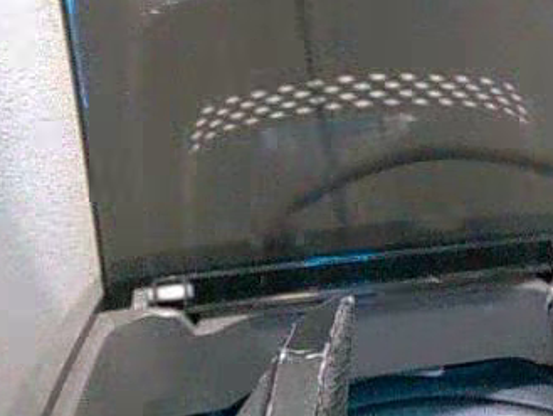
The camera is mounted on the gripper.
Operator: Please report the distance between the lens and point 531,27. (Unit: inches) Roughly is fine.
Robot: about 20 in
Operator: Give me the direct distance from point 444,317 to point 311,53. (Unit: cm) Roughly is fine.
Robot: about 22 cm
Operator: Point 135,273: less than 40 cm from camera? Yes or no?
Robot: no
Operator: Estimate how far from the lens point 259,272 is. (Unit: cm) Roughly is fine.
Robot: about 53 cm
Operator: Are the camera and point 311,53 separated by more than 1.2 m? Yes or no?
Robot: no
